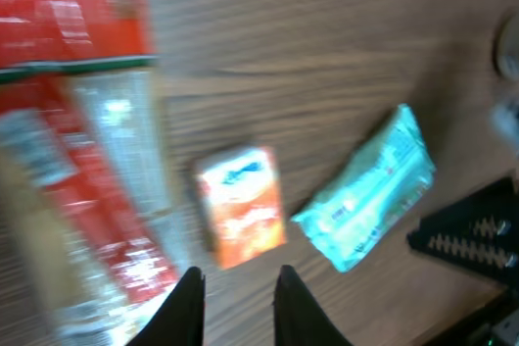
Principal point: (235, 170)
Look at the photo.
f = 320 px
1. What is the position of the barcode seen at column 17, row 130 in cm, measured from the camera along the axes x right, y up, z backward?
-8.8, 1.6, -12.7
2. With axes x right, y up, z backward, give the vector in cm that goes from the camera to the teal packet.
9.5, -3.4, -25.6
